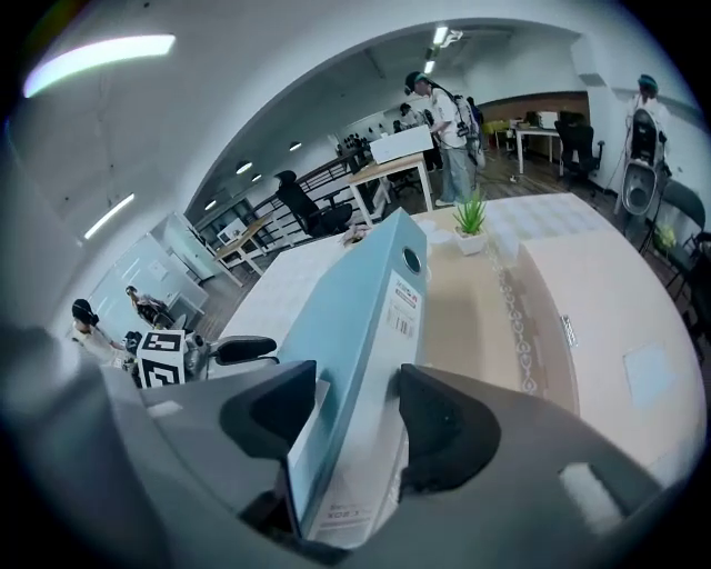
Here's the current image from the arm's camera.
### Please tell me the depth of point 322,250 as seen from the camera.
0.58 meters.

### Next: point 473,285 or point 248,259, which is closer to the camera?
Point 473,285.

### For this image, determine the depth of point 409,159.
1.33 meters.

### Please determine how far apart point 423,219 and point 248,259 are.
2.47 meters.

